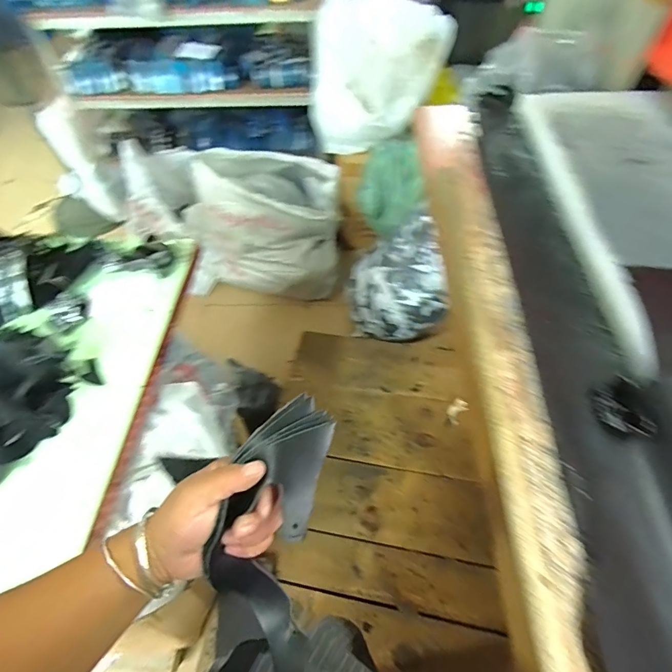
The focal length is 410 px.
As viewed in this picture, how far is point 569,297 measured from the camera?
25.45 inches

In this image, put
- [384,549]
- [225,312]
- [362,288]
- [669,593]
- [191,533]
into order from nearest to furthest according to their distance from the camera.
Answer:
[191,533], [669,593], [384,549], [362,288], [225,312]

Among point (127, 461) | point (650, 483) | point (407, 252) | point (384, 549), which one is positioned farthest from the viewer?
point (407, 252)

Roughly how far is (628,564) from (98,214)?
8.949 feet

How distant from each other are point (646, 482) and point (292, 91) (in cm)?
174.5

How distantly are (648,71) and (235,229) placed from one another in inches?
52.02

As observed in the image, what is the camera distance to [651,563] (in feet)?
1.446

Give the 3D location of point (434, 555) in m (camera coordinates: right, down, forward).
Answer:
(0.303, 0.674, 1.246)

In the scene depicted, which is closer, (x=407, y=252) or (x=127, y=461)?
(x=127, y=461)

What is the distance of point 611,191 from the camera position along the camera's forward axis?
77.4 cm

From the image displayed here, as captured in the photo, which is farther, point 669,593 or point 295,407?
point 669,593

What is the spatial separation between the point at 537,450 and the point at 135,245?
1.052 meters

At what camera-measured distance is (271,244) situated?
172.6cm

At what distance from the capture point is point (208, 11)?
147.0 centimetres

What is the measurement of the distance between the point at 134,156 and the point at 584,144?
1.559 metres

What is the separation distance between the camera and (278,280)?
185.8cm

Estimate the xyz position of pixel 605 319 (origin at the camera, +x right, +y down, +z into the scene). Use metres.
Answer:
(0.407, -0.024, 0.613)

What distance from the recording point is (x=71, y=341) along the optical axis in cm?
93.6

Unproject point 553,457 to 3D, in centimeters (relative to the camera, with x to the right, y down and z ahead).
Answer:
(26.4, 14.8, 49.4)

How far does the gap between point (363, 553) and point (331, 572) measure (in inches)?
4.23

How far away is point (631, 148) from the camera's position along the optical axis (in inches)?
31.58

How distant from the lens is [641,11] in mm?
886

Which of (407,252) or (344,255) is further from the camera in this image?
(344,255)
